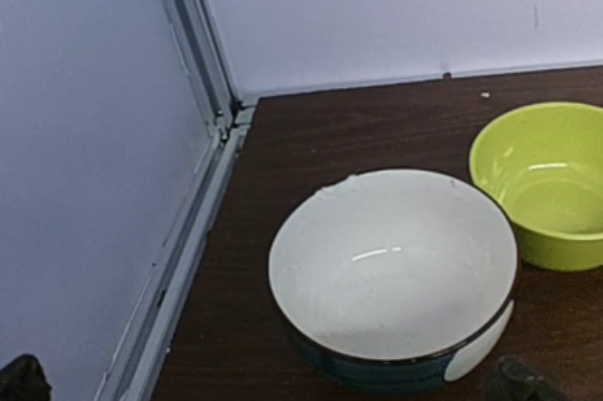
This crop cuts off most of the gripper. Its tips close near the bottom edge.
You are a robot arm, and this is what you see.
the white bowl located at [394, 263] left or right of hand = Right
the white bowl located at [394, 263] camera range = 0.26 meters
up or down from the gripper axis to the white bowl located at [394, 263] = Down
